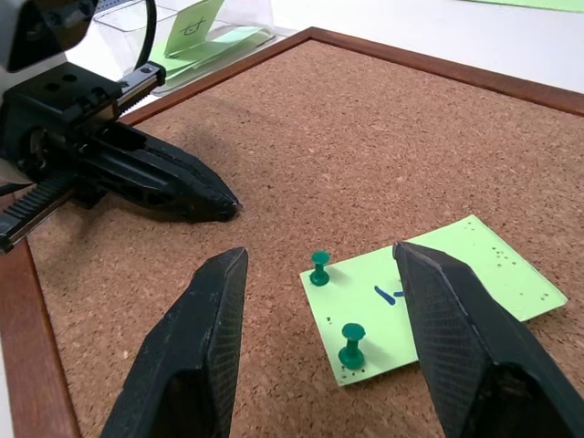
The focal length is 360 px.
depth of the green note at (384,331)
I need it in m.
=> 0.123 m
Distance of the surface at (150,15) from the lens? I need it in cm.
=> 20.9 cm
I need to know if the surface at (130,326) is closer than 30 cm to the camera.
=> yep
